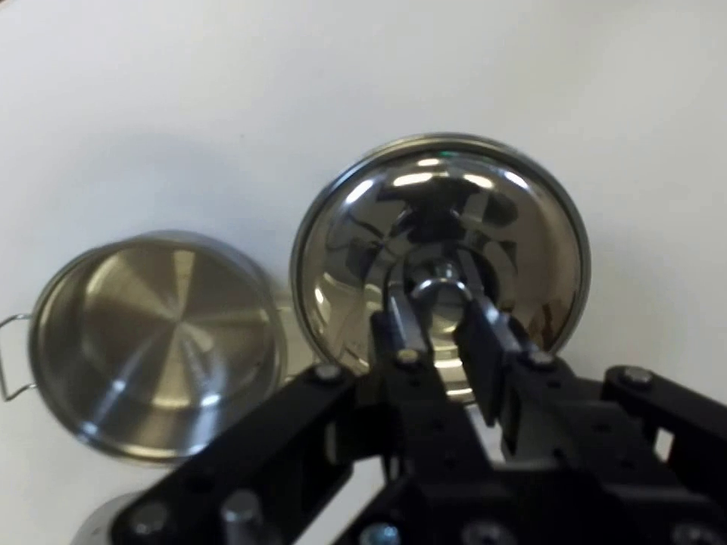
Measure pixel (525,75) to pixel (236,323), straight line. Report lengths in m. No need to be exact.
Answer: approx. 0.16m
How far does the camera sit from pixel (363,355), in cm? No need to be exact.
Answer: approx. 19cm
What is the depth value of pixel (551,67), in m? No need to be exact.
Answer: approx. 0.24m
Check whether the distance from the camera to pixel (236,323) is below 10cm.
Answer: no
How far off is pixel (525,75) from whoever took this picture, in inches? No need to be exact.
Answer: approx. 9in
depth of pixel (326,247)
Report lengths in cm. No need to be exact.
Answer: approx. 19cm
